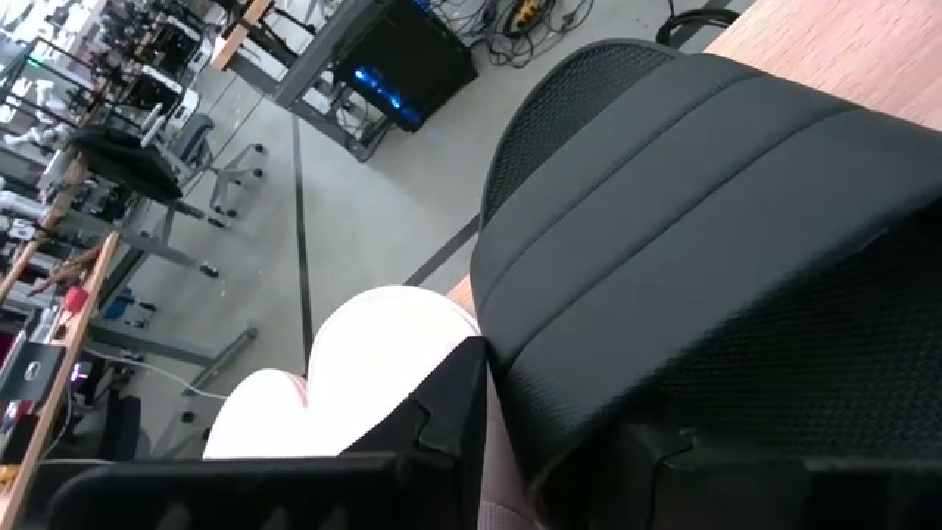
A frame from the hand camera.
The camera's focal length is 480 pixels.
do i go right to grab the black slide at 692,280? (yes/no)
yes
